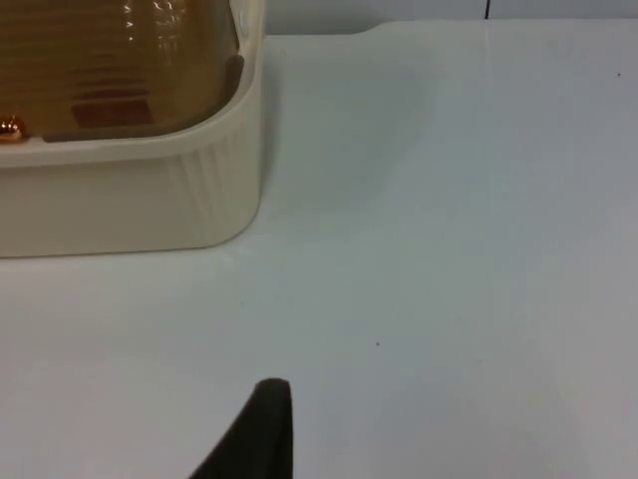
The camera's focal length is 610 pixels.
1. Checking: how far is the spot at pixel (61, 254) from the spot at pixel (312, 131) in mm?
257 millimetres
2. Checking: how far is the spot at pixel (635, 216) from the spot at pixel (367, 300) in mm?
232 millimetres
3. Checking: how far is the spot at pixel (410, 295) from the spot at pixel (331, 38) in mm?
377 millimetres
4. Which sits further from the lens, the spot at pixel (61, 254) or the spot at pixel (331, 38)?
the spot at pixel (331, 38)
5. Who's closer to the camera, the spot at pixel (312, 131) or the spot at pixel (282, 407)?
the spot at pixel (282, 407)
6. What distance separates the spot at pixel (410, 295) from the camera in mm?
461 millimetres
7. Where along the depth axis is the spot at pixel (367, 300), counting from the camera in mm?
461 millimetres
